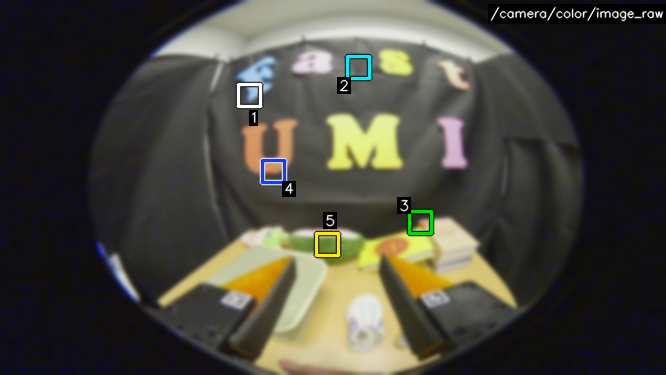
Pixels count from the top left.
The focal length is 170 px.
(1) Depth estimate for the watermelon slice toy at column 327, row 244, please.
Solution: approx. 21.8 inches
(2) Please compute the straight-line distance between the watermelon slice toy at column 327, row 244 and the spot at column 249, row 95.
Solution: approx. 39.2 inches
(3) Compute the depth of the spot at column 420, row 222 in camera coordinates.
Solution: approx. 25.5 inches
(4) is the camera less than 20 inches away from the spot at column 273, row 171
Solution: nope
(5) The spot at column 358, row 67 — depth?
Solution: approx. 25.2 inches
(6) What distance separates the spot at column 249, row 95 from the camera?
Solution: approx. 28.7 inches
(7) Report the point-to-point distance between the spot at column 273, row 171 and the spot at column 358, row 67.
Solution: approx. 30.9 inches
